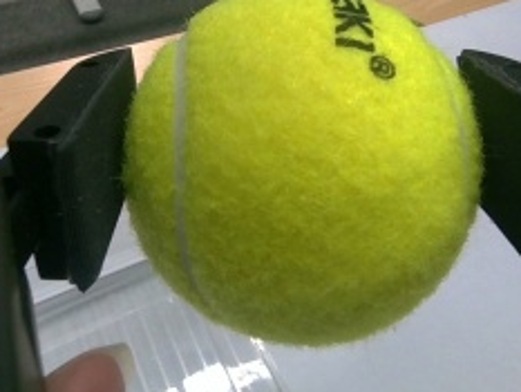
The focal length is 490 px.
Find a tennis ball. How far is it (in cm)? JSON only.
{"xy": [300, 175], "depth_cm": 7.5}
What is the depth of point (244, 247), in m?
0.08
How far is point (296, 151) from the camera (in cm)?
7.5
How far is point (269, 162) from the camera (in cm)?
7.6
